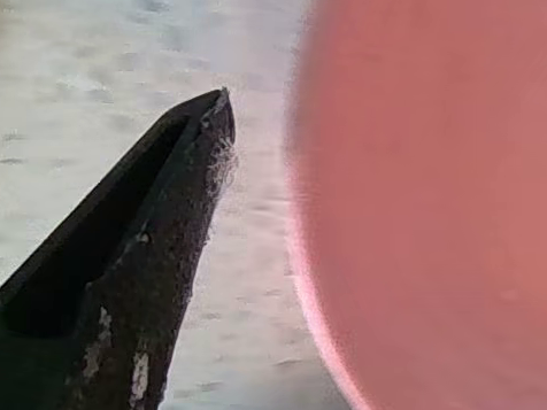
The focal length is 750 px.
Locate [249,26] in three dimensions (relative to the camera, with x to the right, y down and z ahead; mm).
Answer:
(-4, -31, 135)

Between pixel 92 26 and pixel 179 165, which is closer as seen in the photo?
pixel 179 165

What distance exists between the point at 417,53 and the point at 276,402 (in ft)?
0.27

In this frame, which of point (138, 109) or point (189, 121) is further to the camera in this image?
point (138, 109)

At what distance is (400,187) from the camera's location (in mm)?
146

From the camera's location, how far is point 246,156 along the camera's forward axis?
0.15m

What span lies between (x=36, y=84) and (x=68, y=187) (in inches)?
0.77

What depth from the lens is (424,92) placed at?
0.463 feet

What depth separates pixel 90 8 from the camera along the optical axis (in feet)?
0.43

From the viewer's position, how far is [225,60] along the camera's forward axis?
0.14 metres

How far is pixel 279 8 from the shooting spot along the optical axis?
5.25 inches

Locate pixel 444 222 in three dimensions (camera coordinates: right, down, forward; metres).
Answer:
(0.035, 0.003, 0.151)

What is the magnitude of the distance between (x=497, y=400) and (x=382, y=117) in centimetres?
7.0

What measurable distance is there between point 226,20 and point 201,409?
8.4 cm

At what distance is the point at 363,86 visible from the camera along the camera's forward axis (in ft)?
0.45

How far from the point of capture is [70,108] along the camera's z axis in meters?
0.14

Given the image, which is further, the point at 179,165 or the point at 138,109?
the point at 138,109

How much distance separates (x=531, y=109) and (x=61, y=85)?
88mm

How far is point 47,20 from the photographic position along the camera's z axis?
0.13 metres

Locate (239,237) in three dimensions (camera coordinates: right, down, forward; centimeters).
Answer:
(-0.6, 0.6, 15.4)

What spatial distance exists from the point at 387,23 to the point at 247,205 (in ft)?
0.15
